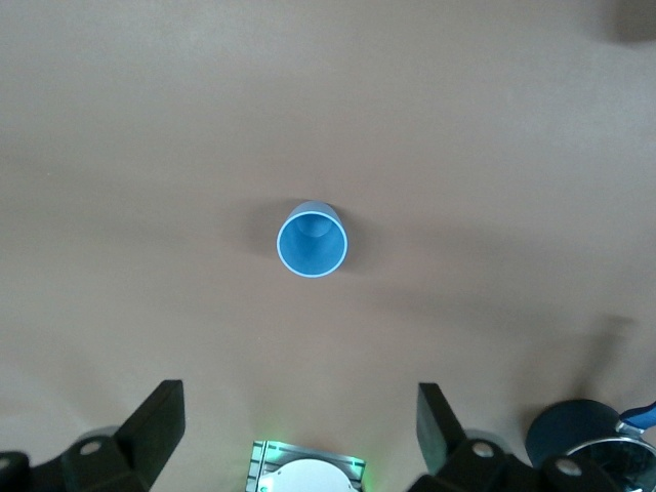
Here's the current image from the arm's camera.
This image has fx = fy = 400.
* **gap fingertips the blue cup at (313,243):** 37.0 centimeters.
